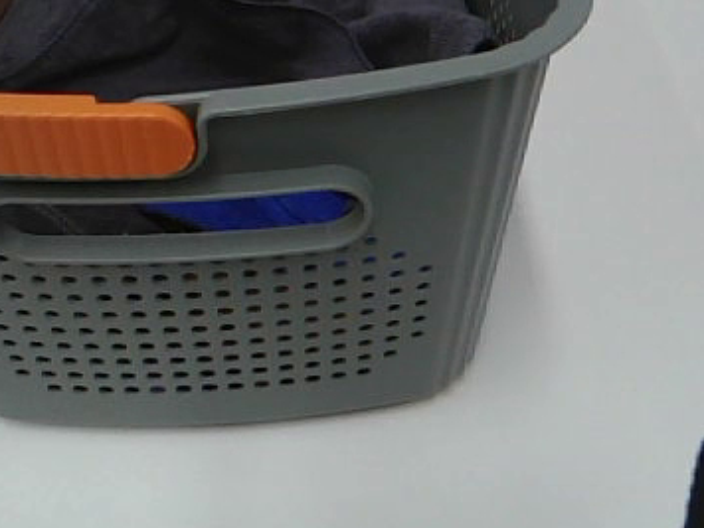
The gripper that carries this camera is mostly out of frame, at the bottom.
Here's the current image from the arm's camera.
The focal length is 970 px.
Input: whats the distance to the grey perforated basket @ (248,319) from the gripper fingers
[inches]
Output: About 9.2 inches.
